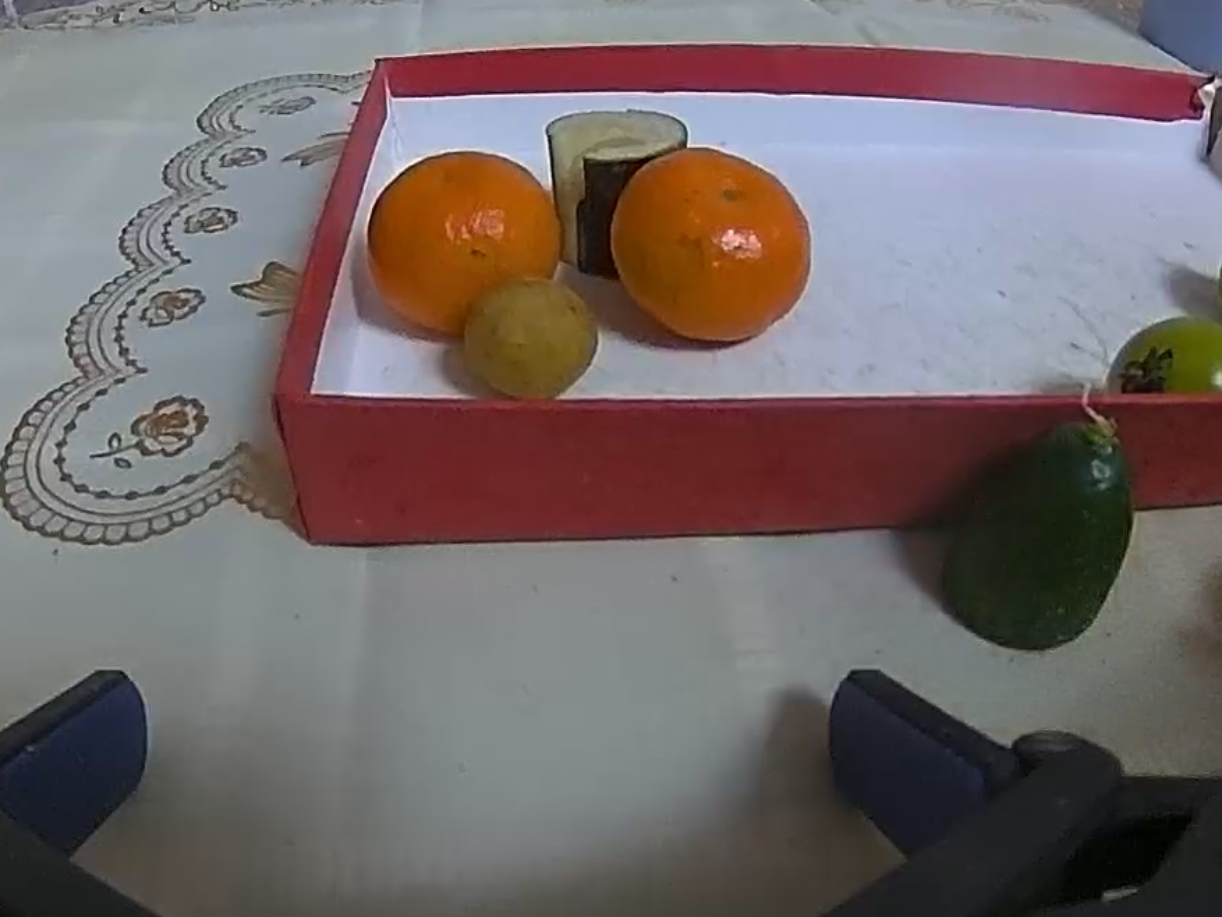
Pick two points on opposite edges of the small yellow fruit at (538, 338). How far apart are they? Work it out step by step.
Actual span ≈ 2.9 cm
Endpoints: (457, 338), (598, 338)
Span in pixels = 598 - 457 = 141 px
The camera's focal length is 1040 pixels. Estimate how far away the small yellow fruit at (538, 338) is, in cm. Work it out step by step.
Distance from the camera = focal length · actual span / span in pixels = 1040 · 2.9 / 141 = 21.4 cm
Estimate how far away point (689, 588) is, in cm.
18.0
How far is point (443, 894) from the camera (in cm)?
13.5
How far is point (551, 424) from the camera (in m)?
0.171
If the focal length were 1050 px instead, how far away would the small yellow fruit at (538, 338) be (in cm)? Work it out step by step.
Distance from the camera = focal length · actual span / span in pixels = 1050 · 2.9 / 141 = 21.6 cm
